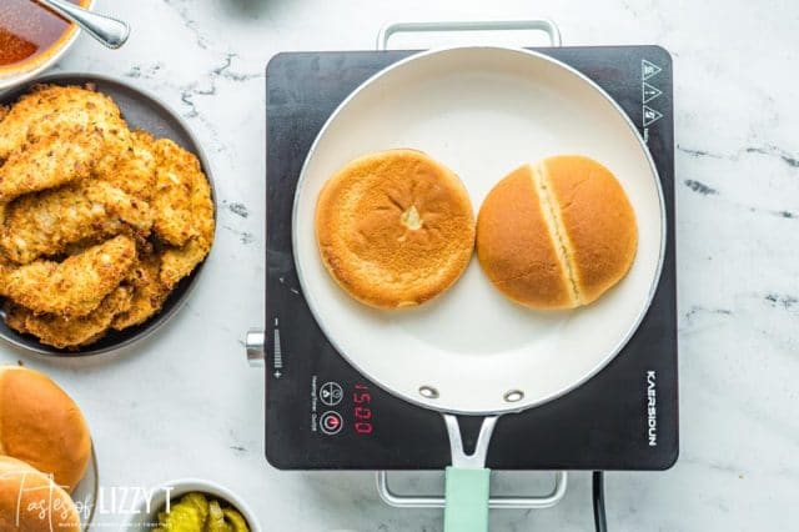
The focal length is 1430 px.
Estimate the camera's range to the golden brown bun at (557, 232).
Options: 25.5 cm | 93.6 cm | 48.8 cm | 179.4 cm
93.6 cm

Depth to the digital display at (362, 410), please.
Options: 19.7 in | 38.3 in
38.3 in

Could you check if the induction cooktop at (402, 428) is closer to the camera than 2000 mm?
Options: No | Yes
Yes

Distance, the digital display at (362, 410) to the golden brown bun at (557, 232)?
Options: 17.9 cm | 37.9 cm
17.9 cm

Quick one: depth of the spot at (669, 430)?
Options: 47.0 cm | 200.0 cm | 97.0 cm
97.0 cm

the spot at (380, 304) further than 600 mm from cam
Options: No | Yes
Yes

